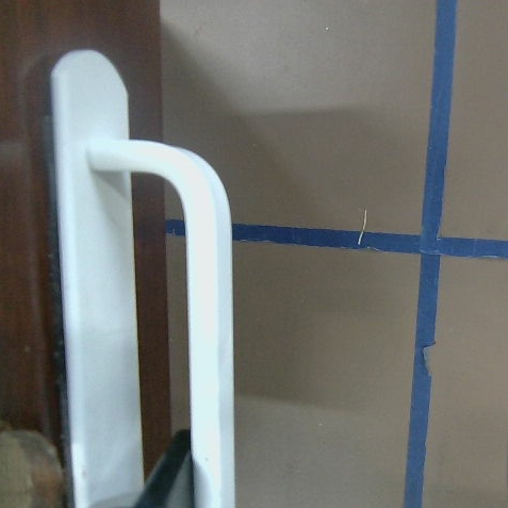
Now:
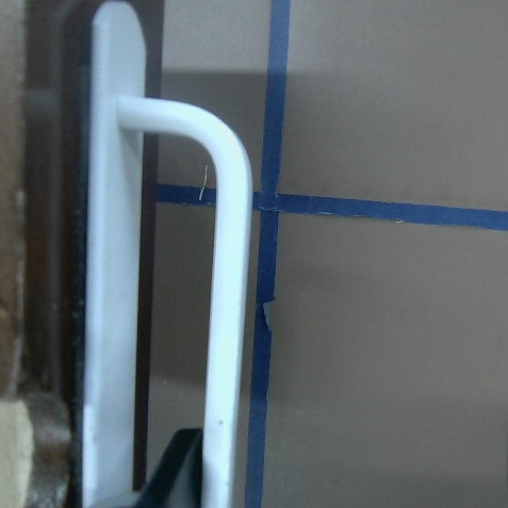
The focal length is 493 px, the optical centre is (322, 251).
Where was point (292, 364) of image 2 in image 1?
[453, 410]
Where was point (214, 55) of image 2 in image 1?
[375, 100]
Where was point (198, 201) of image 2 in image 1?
[357, 246]
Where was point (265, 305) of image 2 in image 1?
[425, 349]
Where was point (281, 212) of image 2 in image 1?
[443, 255]
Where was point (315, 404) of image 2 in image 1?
[477, 452]
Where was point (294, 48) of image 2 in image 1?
[458, 89]
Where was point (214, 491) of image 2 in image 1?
moved
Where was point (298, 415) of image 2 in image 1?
[459, 463]
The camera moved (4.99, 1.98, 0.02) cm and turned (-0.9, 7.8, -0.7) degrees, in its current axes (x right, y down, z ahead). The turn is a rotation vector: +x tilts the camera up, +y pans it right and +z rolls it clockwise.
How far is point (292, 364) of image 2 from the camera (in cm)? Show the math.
Same point in image 1: (453, 410)
Lens distortion: small
With the camera's turn undone = (453, 410) rotated by (0.9, -7.8, 0.7) degrees = (381, 399)
Parallax in x = 381 - 292 = 89 px
Pixels from centre = 381 - 322 = 59 px
Depth = (focal length * move right - pixels from centre * move ahead) / parallax = (493 * 4.99 - 59 * 0.02) / 89 = (2460.07 - 1.18) / 89 = 2458.89 / 89 = 27.6 cm
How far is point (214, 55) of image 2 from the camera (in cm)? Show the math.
Same point in image 1: (375, 100)
Lens distortion: small
With the camera's turn undone = (375, 100) rotated by (0.9, -7.8, 0.7) degrees = (310, 93)
Parallax in x = 310 - 214 = 96 px
Pixels from centre = 310 - 322 = -12 px
Depth = (focal length * move right - pixels from centre * move ahead) / parallax = (493 * 4.99 - (-12) * 0.02) / 96 = (2460.07 - (-0.24)) / 96 = 2460.31 / 96 = 25.6 cm
